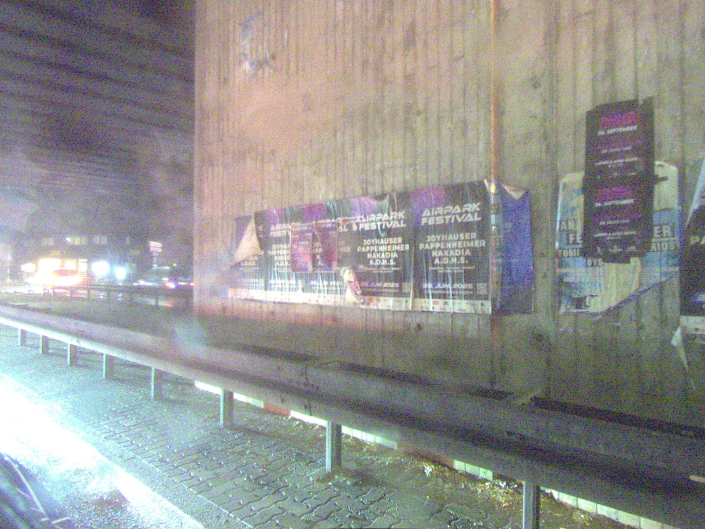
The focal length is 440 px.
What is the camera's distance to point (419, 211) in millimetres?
3070

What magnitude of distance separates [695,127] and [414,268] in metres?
1.73

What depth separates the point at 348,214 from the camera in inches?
138

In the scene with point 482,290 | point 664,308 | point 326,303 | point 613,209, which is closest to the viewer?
point 664,308

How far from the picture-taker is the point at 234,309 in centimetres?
457

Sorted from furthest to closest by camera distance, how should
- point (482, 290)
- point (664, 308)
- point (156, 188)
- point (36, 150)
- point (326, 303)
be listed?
1. point (156, 188)
2. point (36, 150)
3. point (326, 303)
4. point (482, 290)
5. point (664, 308)

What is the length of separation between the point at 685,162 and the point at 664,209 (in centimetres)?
23

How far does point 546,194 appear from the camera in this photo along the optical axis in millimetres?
2540

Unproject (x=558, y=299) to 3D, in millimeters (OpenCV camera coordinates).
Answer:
(1183, 193, 2470)

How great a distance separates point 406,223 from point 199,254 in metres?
2.85

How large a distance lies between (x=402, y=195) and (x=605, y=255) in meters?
1.38

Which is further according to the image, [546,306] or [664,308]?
[546,306]

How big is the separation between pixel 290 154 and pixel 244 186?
704mm

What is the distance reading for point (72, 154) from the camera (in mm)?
14082

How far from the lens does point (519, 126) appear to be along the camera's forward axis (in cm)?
265

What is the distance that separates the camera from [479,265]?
109 inches

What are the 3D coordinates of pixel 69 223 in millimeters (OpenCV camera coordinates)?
(-37164, -5251, 59881)

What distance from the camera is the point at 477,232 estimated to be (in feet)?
9.16

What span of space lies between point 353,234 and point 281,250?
2.91 feet

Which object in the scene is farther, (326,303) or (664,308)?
(326,303)

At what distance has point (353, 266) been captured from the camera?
137 inches

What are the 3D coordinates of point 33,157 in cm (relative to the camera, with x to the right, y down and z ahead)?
(-1000, -327, 1431)

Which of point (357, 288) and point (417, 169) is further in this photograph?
point (357, 288)
